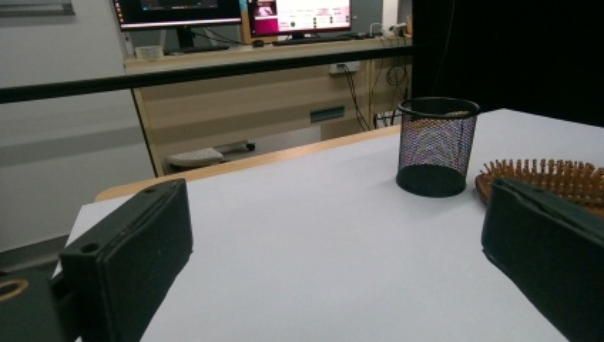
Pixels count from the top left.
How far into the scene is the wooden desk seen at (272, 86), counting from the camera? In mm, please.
1510
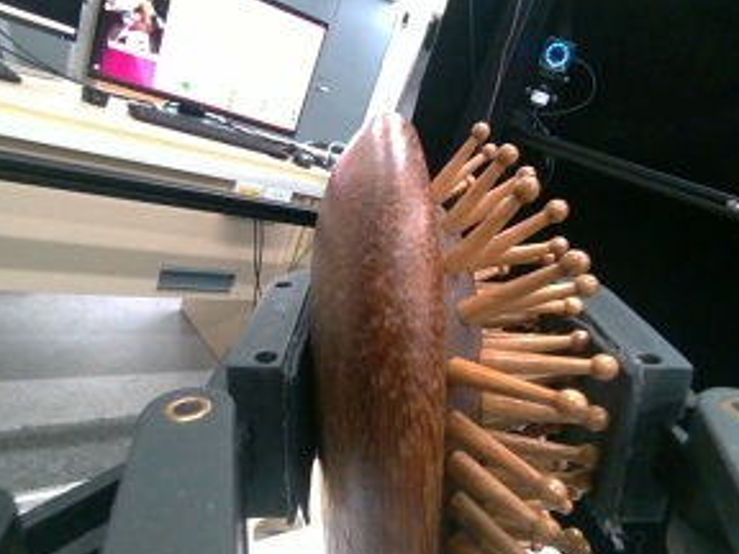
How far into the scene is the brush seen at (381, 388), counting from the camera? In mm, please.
71
